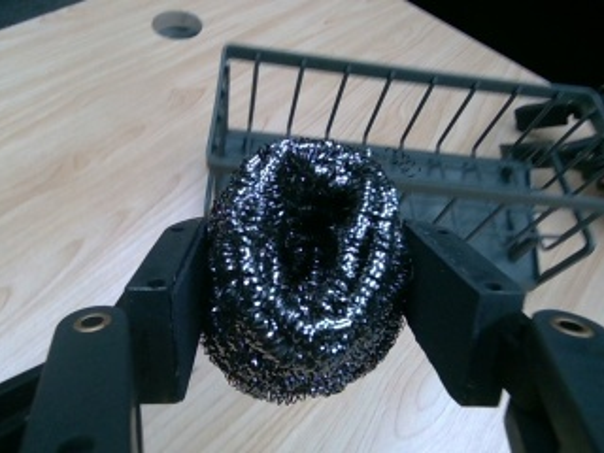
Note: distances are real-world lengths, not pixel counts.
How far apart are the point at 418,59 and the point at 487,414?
340mm

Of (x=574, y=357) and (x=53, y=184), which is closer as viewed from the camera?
(x=574, y=357)

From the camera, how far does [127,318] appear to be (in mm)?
67

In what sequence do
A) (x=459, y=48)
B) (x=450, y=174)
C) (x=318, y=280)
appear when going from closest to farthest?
(x=318, y=280), (x=450, y=174), (x=459, y=48)

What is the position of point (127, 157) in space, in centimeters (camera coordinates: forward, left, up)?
(29.9, 13.3, 5.2)

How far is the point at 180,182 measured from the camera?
29.7 cm

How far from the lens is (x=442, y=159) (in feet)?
1.008

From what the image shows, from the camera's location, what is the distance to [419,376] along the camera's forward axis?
25.7cm

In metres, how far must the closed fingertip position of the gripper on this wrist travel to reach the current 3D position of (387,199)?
0.030

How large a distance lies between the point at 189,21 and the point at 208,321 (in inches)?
15.87

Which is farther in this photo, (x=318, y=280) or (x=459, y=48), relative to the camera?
(x=459, y=48)

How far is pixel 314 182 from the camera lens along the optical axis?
9.2cm

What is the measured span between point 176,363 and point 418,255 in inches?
2.14

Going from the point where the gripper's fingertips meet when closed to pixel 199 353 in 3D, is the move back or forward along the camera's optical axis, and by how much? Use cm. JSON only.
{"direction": "forward", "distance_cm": 12.3}

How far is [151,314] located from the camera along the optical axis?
69 millimetres

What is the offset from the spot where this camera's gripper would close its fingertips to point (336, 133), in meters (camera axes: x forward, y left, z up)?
(0.242, -0.030, 0.087)

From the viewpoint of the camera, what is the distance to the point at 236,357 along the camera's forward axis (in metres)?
0.083

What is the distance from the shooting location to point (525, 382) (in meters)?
0.068

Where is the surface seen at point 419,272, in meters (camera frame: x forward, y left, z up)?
(0.090, -0.025, -0.010)

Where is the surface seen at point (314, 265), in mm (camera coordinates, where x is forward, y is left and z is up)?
(87, -2, -8)

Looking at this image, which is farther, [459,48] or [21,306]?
[459,48]

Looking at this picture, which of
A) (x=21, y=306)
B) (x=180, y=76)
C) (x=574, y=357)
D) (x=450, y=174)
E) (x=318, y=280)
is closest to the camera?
(x=574, y=357)

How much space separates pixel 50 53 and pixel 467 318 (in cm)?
40.6

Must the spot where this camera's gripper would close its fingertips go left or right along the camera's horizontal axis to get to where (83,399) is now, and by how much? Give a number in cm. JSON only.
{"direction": "left", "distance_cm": 2.7}

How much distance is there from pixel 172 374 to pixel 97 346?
1.7 centimetres

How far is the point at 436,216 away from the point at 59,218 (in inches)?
10.23

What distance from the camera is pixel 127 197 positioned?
281mm
